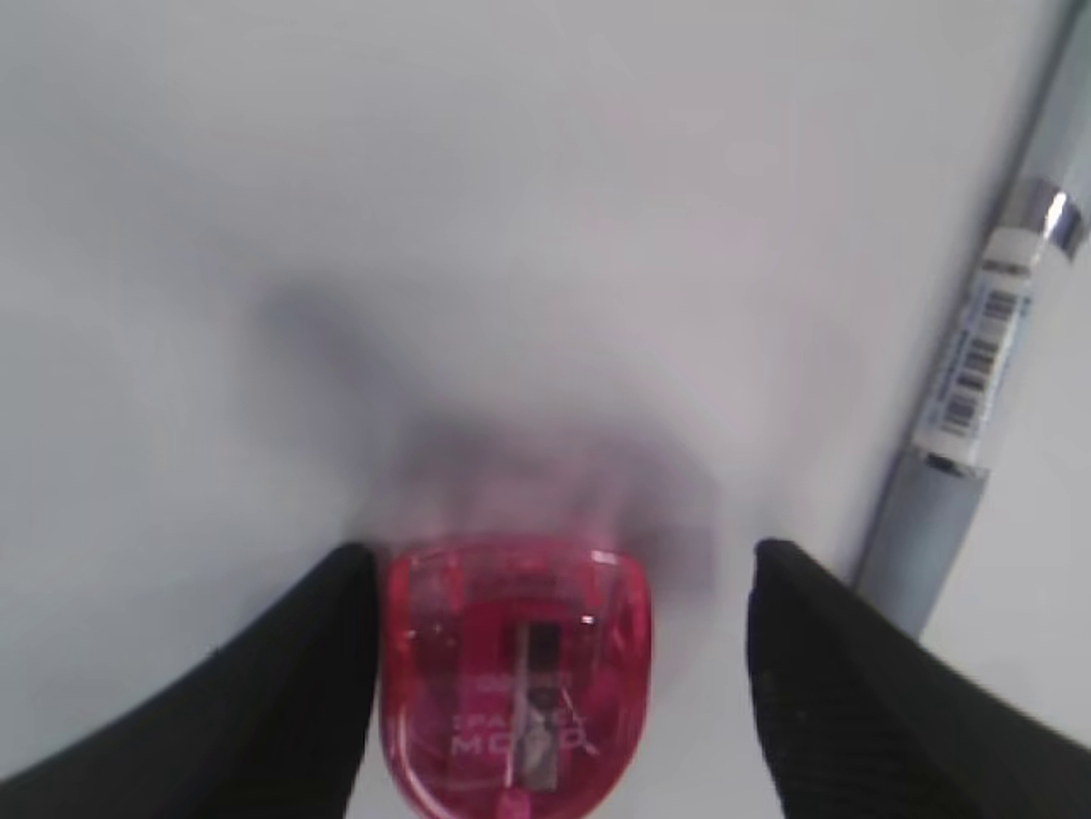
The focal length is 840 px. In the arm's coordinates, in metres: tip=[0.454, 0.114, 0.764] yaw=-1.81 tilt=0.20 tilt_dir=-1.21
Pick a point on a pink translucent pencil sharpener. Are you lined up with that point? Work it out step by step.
Pink translucent pencil sharpener: at (515, 673)
Going straight down, the gripper lands at: (562, 602)
Gap right in the picture: about -0.007 m
Gap up in the picture: about -0.004 m
Picture right, in the arm's axes = (cos(yaw), sin(yaw)) = (cos(-1.81), sin(-1.81)) = (-0.237, -0.972)
Picture up, in the arm's axes = (-sin(yaw), cos(yaw)) = (0.972, -0.237)
Move = gap right * picture right + gap up * picture up = -0.007 * (-0.237, -0.972) + (-0.004) * (0.972, -0.237) = (-0.002, 0.008) m
New position = tip + move = (0.454, 0.114) + (-0.002, 0.008) = (0.452, 0.122) m
Length of the move = sqrt((-0.002)^2 + 0.008^2) = 0.008 m
Lined up (within 0.02 m)? 0.008 < 0.02, so yes
